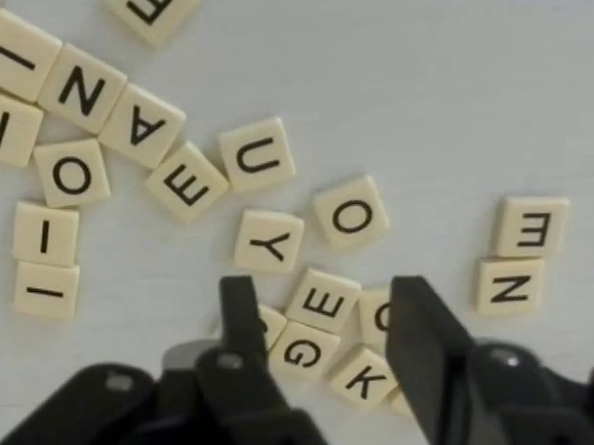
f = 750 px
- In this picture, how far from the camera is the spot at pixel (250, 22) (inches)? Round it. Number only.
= 8
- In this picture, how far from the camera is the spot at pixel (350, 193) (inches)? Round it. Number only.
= 9
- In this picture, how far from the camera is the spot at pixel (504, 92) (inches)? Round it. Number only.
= 9
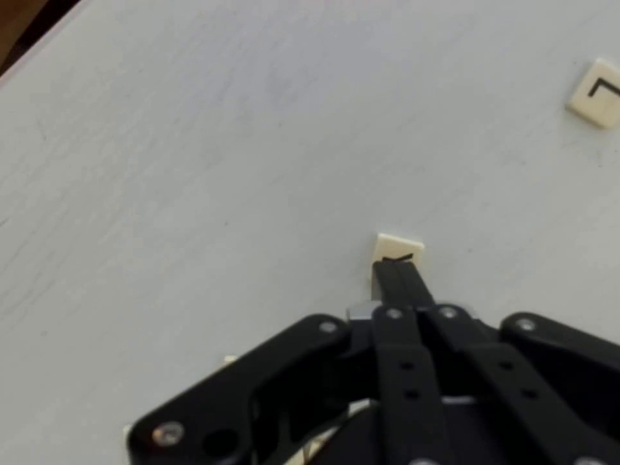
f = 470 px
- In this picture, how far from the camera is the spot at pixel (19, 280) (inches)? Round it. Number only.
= 8
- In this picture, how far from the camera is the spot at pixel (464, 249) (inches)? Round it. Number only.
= 7
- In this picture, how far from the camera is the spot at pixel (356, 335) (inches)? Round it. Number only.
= 5
